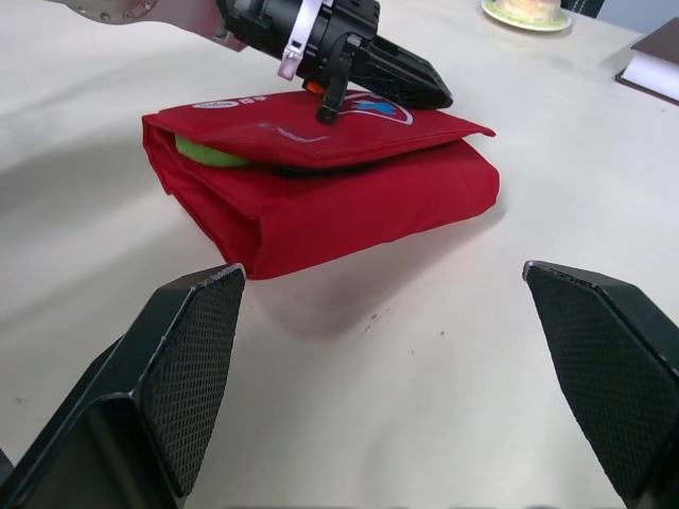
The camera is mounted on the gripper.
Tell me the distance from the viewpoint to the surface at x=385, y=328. 224 mm.
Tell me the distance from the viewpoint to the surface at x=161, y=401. 61 mm.
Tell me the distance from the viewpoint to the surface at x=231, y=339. 92 mm.
